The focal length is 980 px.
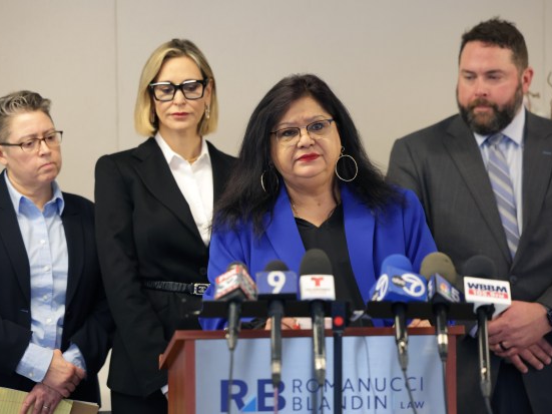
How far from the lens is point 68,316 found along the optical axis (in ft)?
12.4

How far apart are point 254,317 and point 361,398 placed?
1.06 ft

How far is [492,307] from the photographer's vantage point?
234 centimetres

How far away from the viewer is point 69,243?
3842 mm

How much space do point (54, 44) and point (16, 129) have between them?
5.09 feet

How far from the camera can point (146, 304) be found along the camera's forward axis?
362cm

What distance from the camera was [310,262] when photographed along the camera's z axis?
7.53 ft

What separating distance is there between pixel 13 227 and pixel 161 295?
64 centimetres

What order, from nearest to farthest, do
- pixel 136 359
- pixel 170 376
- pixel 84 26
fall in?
pixel 170 376
pixel 136 359
pixel 84 26

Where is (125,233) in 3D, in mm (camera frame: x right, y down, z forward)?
(-575, 100, 3737)

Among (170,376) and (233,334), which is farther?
(170,376)

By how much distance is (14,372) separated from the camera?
3.68m

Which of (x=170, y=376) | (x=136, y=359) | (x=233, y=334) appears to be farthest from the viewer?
(x=136, y=359)

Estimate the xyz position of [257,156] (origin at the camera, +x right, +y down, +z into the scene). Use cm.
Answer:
(-6, -17, 328)

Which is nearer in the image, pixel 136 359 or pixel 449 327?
pixel 449 327

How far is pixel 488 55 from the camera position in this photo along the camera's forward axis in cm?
389

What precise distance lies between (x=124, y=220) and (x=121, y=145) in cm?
166

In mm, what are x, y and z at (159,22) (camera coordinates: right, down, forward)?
(-635, -1008, 5340)

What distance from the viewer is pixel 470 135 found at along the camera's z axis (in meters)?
3.92

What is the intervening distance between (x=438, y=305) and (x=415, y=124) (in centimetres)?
336

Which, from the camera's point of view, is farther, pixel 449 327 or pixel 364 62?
pixel 364 62

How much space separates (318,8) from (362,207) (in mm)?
2546

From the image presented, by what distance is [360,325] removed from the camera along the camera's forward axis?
8.88ft
